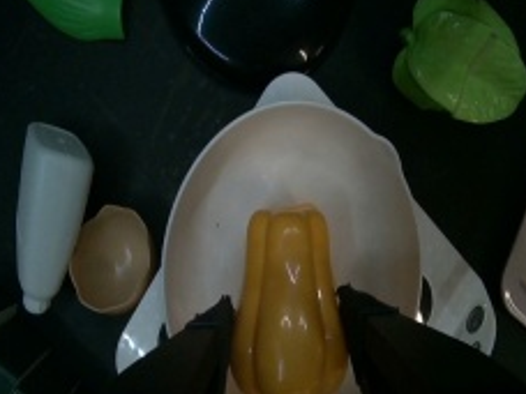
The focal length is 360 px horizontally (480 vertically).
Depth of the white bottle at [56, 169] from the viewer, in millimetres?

166 mm

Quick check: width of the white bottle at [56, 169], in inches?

1.1 in

